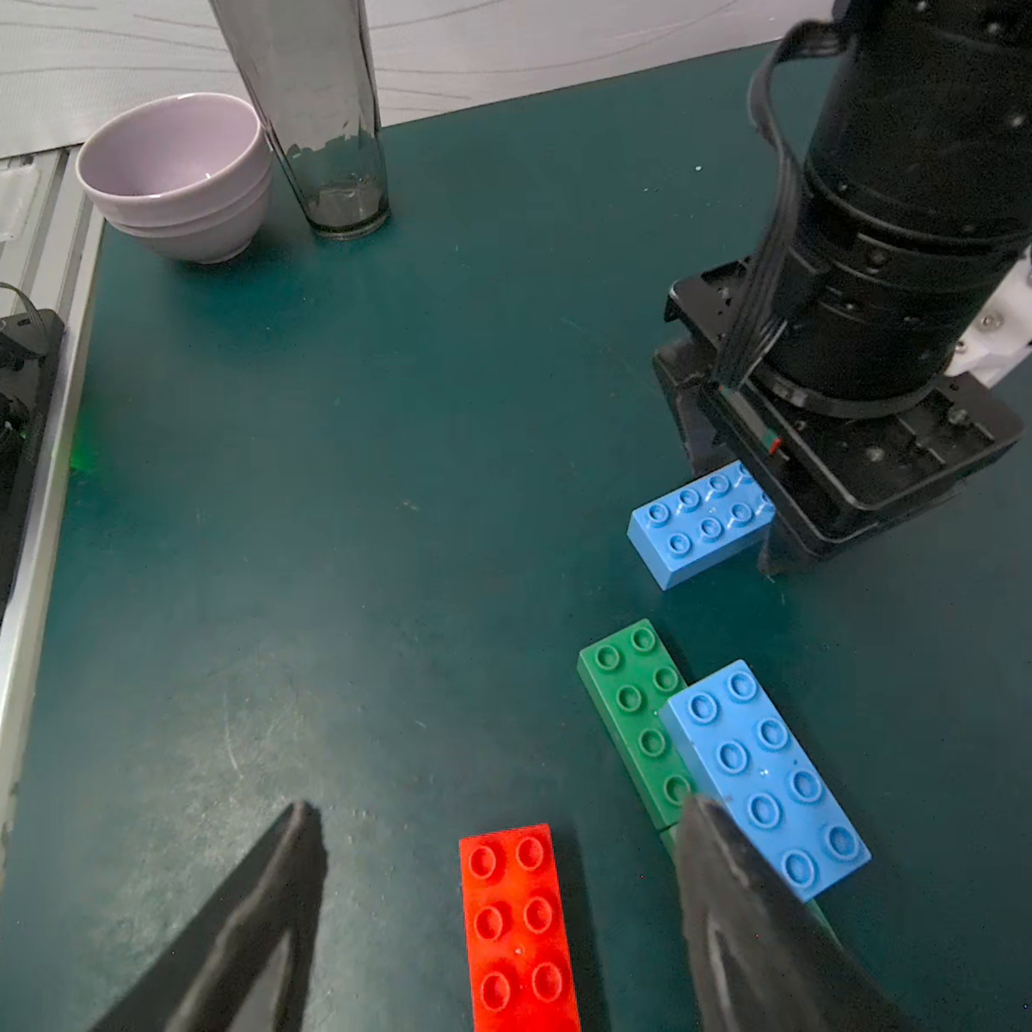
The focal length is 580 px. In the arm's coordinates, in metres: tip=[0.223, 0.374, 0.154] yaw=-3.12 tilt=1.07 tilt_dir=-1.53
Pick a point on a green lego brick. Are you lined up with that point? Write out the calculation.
Green lego brick: at (629, 672)
Spot straight below the gripper: (497, 898)
Offset right in the picture: about 0.055 m
Offset up in the picture: about 0.073 m
Picture right, in the arm's axes = (cos(yaw), sin(yaw)) = (cos(-3.12), sin(-3.12)) = (-1.000, -0.022)
Picture up, in the arm's axes = (-sin(yaw), cos(yaw)) = (0.022, -1.000)
Move = offset right * picture right + offset up * picture up = 0.055 * (-1.000, -0.022) + 0.073 * (0.022, -1.000) = (-0.053, -0.074) m
Goal = tip + move = (0.223, 0.374) + (-0.053, -0.074) = (0.170, 0.300) m
Length of the move = sqrt((-0.053)^2 + (-0.074)^2) = 0.091 m
Lined up (within 0.02 m)? 0.091 >= 0.02, so no
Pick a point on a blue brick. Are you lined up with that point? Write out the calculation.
Blue brick: at (738, 746)
Spot straight below the gripper: (497, 898)
Offset right in the picture: about 0.083 m
Offset up in the picture: about 0.040 m
Picture right, in the arm's axes = (cos(yaw), sin(yaw)) = (cos(-3.12), sin(-3.12)) = (-1.000, -0.022)
Picture up, in the arm's axes = (-sin(yaw), cos(yaw)) = (0.022, -1.000)
Move = offset right * picture right + offset up * picture up = 0.083 * (-1.000, -0.022) + 0.040 * (0.022, -1.000) = (-0.082, -0.042) m
Goal = tip + move = (0.223, 0.374) + (-0.082, -0.042) = (0.141, 0.332) m
Length of the move = sqrt((-0.082)^2 + (-0.042)^2) = 0.092 m
Lined up (within 0.02 m)? 0.092 >= 0.02, so no
